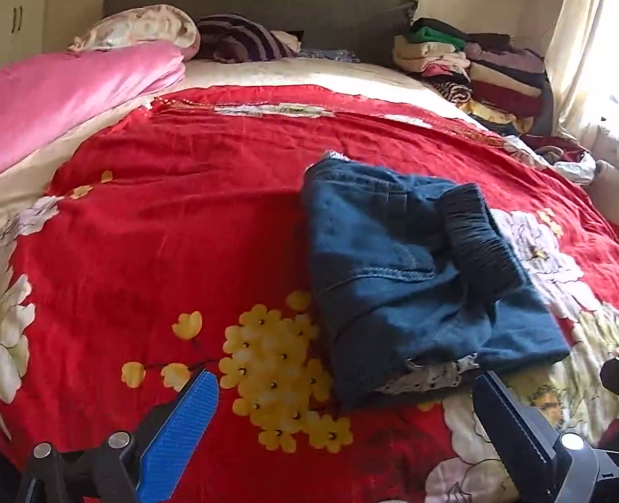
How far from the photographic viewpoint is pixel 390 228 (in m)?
0.206

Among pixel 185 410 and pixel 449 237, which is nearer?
pixel 185 410

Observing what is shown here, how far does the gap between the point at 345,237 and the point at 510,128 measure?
1886 mm

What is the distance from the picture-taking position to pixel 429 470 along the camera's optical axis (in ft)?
0.442

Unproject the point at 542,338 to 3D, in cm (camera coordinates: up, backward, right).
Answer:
(-5.8, -17.3, 16.4)

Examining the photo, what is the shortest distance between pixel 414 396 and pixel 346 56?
2.010 m

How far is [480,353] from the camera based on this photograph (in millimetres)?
160

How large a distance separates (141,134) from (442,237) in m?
0.373

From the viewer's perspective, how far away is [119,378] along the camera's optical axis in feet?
0.480

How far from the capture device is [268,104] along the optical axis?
1.829 ft

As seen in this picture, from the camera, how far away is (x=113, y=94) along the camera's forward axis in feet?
1.928

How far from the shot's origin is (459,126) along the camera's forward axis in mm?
613

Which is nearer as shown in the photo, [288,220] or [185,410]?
[185,410]

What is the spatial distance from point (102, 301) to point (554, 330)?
32.4cm

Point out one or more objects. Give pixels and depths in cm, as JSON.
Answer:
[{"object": "folded pants", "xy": [415, 276], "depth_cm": 16.6}]

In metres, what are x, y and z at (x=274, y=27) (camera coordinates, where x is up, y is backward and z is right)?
(1.432, -1.646, -0.262)

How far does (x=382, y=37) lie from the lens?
1.725 m
